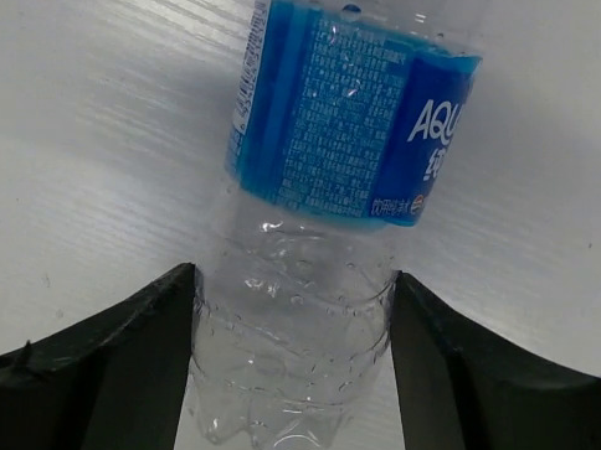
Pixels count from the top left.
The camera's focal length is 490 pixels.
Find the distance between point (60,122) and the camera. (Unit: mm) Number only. 157
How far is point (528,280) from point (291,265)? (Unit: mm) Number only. 107
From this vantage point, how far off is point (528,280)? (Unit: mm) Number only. 187
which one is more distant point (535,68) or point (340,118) point (535,68)
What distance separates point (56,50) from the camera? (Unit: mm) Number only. 148
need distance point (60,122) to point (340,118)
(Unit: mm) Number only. 102
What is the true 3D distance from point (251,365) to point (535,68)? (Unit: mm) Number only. 128
